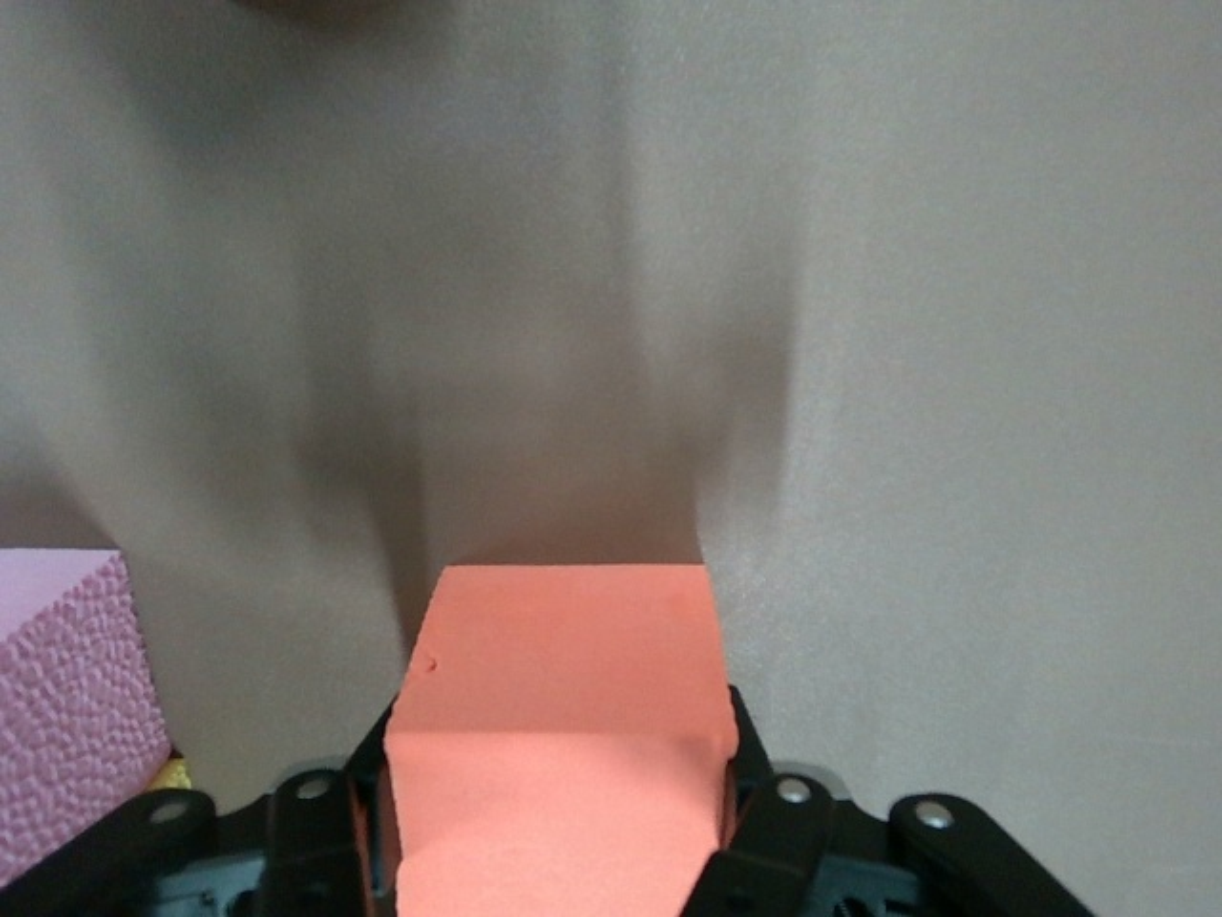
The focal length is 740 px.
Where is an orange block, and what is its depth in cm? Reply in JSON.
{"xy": [562, 736], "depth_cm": 12.0}
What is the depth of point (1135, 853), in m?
0.21
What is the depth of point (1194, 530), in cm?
17.5
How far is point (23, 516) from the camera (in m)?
0.17
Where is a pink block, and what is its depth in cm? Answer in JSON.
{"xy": [83, 726], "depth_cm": 15.9}
